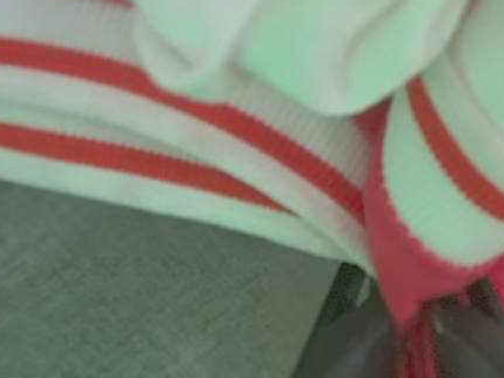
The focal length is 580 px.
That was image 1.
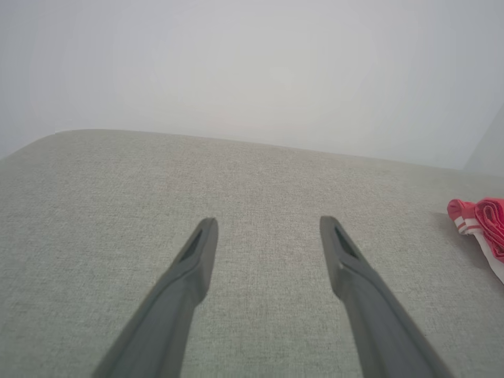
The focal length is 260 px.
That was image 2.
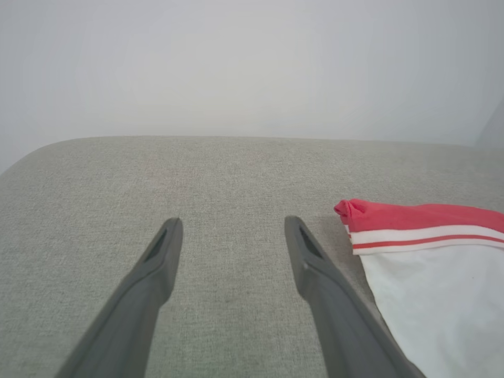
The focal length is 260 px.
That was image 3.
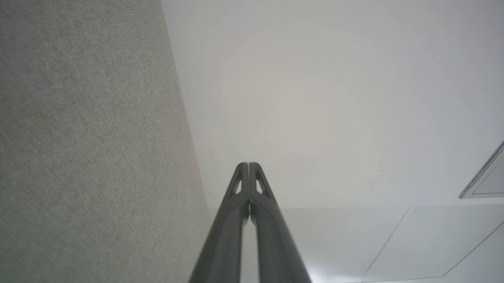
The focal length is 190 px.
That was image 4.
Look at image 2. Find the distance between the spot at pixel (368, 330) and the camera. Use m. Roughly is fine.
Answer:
0.06 m
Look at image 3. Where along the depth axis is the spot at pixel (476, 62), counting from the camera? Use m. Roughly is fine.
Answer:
0.58 m
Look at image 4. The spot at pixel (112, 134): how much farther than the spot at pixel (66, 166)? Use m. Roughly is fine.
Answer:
0.05 m
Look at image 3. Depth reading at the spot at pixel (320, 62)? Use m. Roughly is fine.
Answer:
0.56 m
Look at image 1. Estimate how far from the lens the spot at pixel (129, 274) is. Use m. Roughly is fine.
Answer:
0.13 m
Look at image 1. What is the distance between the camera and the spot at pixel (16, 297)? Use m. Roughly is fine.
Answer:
0.12 m
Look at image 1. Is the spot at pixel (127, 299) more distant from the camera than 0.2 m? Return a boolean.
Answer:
False
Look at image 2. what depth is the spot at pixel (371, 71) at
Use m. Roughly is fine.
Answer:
0.58 m
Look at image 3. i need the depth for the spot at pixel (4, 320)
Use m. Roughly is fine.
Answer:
0.16 m
